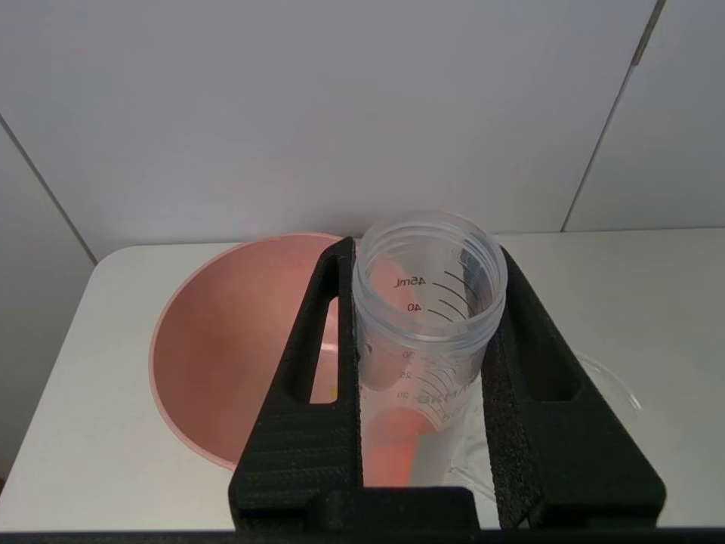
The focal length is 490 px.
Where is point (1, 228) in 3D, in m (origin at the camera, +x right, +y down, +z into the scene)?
(-0.282, -0.034, 0.384)

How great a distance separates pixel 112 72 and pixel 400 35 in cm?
17.1

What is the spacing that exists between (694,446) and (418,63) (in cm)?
29.4

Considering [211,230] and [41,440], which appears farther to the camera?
[211,230]

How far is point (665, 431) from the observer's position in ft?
1.01

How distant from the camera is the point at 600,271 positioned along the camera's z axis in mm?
387

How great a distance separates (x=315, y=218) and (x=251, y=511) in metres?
0.33

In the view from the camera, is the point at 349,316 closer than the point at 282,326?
Yes

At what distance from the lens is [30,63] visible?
281mm

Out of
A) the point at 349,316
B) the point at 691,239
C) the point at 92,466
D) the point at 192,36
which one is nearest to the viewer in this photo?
the point at 349,316

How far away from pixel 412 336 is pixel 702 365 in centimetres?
33.6

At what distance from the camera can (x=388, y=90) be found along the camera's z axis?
0.30 metres

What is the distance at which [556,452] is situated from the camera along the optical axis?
0.07 meters

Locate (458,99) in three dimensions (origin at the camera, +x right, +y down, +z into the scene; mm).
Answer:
(62, -111, 311)

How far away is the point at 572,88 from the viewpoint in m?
0.31

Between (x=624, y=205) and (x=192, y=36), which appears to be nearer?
(x=192, y=36)

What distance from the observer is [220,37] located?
0.900 feet

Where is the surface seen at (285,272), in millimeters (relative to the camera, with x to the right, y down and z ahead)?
(-51, 0, 325)

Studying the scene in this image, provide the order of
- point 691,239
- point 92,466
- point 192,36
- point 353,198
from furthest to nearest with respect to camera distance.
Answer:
point 691,239 → point 353,198 → point 92,466 → point 192,36

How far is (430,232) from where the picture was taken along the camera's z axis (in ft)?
0.38

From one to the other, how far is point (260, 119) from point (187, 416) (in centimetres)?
18.7

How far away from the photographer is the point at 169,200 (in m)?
0.37

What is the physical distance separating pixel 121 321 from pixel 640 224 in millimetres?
427
